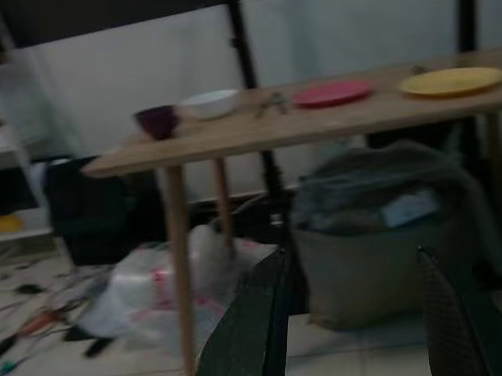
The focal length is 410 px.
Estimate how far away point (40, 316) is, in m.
1.473
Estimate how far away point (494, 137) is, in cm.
118.4
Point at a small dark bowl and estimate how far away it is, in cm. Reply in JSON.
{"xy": [159, 121], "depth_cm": 87.8}
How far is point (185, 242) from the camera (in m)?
0.913
